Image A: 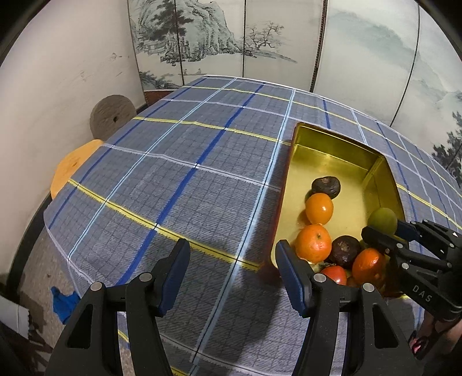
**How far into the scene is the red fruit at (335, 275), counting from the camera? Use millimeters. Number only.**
137

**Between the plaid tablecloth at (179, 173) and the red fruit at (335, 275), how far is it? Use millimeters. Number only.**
234

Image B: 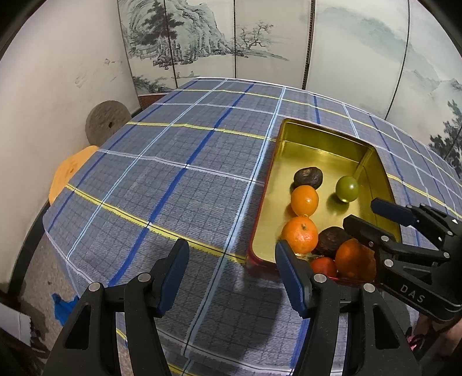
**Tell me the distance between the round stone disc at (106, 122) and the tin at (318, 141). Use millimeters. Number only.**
1547

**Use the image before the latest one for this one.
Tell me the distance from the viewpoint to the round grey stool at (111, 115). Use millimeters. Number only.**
1109

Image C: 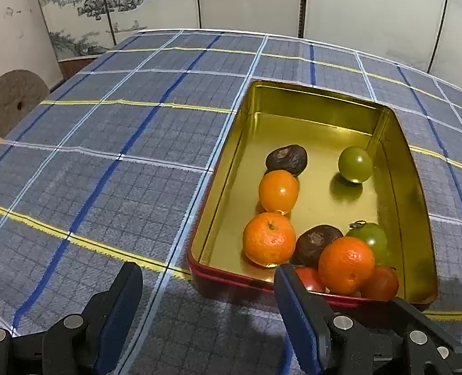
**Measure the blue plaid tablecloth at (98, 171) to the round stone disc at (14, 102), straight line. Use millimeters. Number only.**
1409

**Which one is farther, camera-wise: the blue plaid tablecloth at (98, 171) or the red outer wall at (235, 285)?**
blue plaid tablecloth

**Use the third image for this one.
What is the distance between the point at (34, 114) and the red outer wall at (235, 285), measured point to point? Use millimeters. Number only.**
437

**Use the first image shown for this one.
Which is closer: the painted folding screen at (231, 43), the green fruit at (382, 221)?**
green fruit

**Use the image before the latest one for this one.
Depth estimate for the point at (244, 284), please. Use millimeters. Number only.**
161

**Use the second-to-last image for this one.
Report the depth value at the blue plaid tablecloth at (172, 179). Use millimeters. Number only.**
254

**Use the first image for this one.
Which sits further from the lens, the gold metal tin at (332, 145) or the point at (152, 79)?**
point at (152, 79)

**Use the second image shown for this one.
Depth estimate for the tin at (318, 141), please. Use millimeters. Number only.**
278

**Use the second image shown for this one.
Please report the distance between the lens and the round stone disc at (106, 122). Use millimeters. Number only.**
1158

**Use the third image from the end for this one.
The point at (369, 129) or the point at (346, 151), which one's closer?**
point at (346, 151)

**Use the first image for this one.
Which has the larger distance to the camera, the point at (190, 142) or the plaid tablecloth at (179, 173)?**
point at (190, 142)

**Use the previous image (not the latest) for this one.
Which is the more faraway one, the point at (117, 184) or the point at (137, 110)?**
point at (137, 110)

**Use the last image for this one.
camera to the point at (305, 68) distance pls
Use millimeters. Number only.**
441

